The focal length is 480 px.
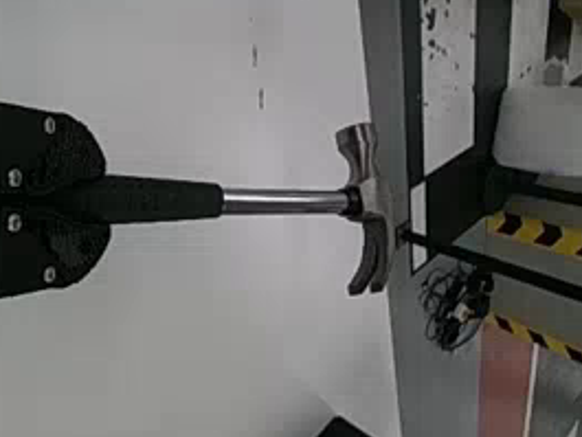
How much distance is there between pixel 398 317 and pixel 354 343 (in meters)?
1.688

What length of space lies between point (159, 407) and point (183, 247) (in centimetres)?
15.2

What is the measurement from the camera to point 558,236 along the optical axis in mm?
2386

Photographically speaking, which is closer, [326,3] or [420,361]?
[326,3]

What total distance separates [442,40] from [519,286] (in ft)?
4.706

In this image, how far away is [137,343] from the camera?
392 millimetres

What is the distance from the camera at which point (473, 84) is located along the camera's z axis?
2155 mm

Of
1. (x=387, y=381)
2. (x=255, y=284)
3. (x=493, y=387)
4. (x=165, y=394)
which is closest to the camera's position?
(x=165, y=394)

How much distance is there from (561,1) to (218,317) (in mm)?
2845

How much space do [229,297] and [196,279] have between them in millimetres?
46

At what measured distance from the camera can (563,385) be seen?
15.328 ft

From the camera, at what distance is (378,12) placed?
1.602 metres

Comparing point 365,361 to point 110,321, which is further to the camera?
point 365,361

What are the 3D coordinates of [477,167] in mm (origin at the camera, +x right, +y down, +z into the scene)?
(908, -250, 2390)

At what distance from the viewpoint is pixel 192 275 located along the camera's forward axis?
16.23 inches

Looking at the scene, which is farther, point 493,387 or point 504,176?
point 493,387

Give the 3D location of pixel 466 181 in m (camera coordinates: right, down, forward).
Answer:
(0.837, -0.182, 2.342)

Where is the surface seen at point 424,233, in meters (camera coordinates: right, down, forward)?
(0.598, 0.067, 2.200)

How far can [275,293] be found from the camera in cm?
49.1

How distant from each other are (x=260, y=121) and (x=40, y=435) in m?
0.306

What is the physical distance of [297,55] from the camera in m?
0.427

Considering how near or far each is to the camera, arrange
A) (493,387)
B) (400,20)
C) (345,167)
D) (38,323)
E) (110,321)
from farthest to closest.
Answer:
1. (493,387)
2. (400,20)
3. (345,167)
4. (110,321)
5. (38,323)

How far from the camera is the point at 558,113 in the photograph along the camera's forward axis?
7.003 ft
